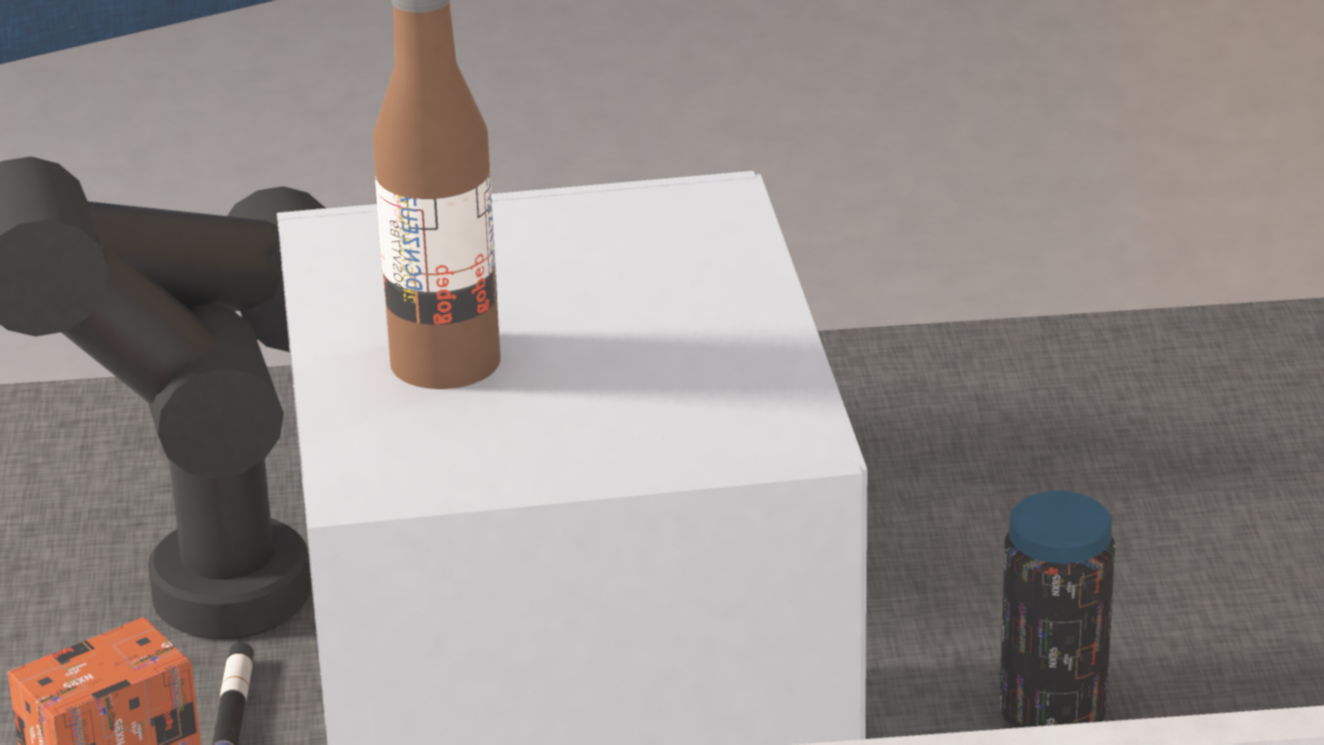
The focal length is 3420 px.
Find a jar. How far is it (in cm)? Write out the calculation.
Pixel: (1056, 611)
Edges: (1003, 608), (1112, 611)
Apparent span = √((1112 - 1003)² + (611 - 608)²) = 109 px
Real span ≈ 6.7 cm
Distance from the camera = focal length × real span / apparent span = 3420 × 6.7 / 109 = 210.2 cm
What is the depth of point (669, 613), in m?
1.770
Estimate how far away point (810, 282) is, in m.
4.449
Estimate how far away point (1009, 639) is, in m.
2.123
